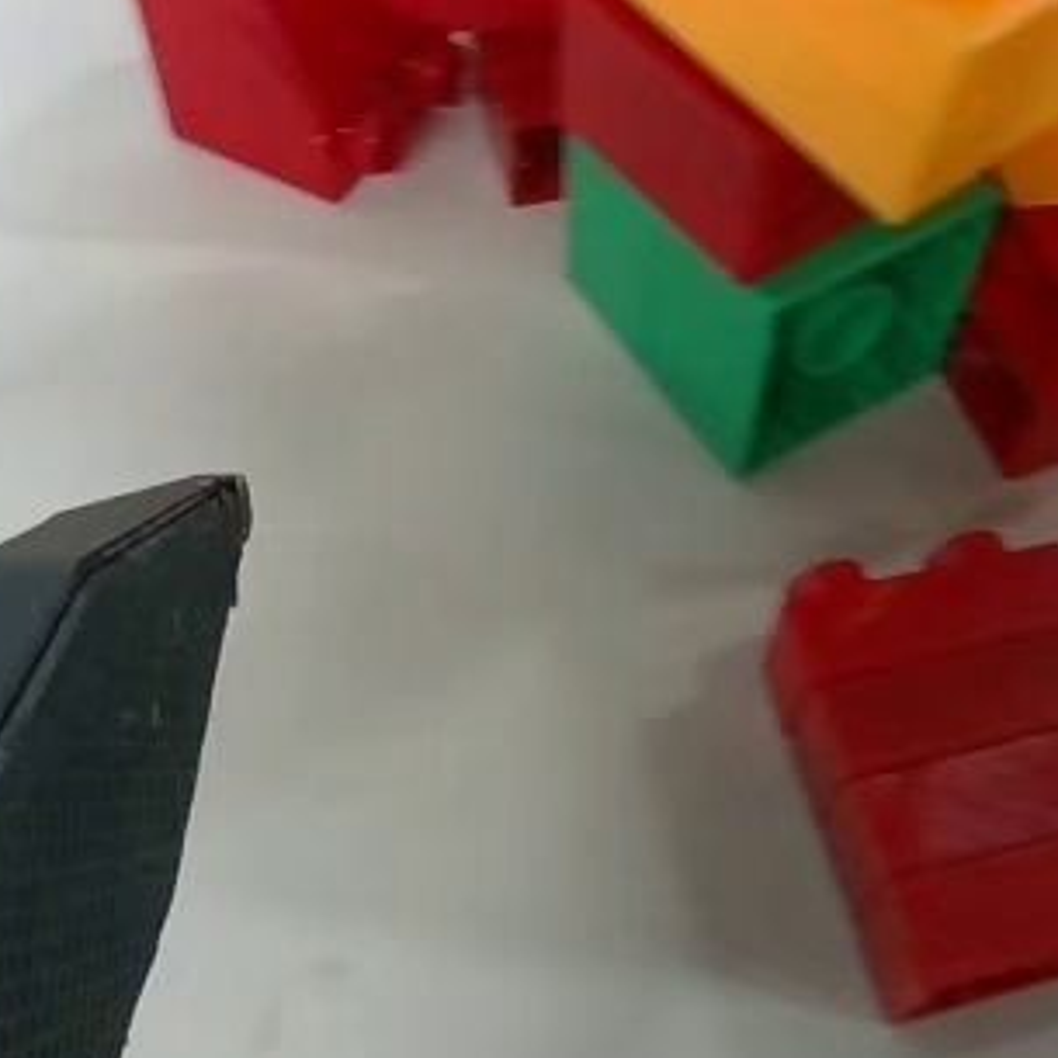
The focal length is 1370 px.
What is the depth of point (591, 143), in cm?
14.7
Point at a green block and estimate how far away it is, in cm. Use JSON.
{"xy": [764, 362], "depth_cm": 14.1}
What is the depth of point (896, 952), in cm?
11.6
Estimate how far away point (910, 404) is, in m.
0.167
